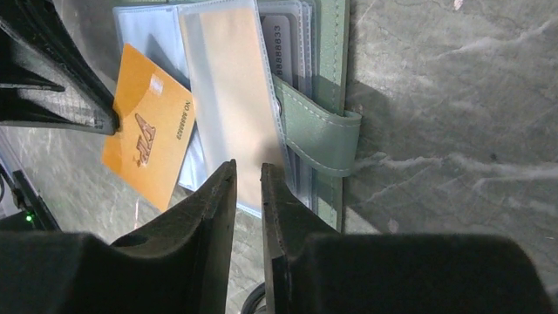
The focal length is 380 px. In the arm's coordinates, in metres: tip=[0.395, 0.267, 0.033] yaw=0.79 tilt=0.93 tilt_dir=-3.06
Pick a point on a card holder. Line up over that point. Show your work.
Card holder: at (321, 128)
Spot straight below the gripper: (281, 156)
Gap right in the image: about 0.028 m
Gap up in the image: about 0.022 m
Image right, in the arm's axes = (cos(yaw), sin(yaw)) = (cos(0.79), sin(0.79)) = (0.704, 0.710)
Image up, in the arm's axes = (-sin(yaw), cos(yaw)) = (-0.710, 0.704)
Move = gap right * image right + gap up * image up = 0.028 * (0.704, 0.710) + 0.022 * (-0.710, 0.704) = (0.004, 0.035) m
Target = tip + move = (0.395, 0.267) + (0.004, 0.035) = (0.399, 0.302) m
Length of the move = sqrt(0.004^2 + 0.035^2) = 0.035 m
Lined up to begin with (within 0.02 m)? 0.035 >= 0.02, so no
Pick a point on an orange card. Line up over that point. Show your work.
Orange card: at (143, 151)
Spot straight below the gripper: (281, 156)
Gap right in the image: about -0.087 m
Gap up in the image: about -0.017 m
Image right, in the arm's axes = (cos(yaw), sin(yaw)) = (cos(0.79), sin(0.79)) = (0.704, 0.710)
Image up, in the arm's axes = (-sin(yaw), cos(yaw)) = (-0.710, 0.704)
Move = gap right * image right + gap up * image up = -0.087 * (0.704, 0.710) + (-0.017) * (-0.710, 0.704) = (-0.049, -0.074) m
Target = tip + move = (0.395, 0.267) + (-0.049, -0.074) = (0.346, 0.193) m
Length of the move = sqrt((-0.049)^2 + (-0.074)^2) = 0.089 m
Lined up to begin with (within 0.02 m)? 0.089 >= 0.02, so no
